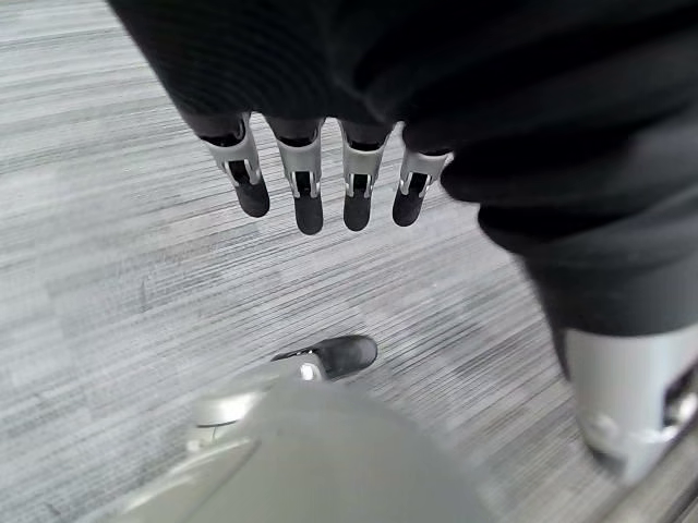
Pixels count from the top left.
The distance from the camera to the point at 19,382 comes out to 468mm.
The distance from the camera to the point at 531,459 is 609mm.
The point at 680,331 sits 73mm from the camera.
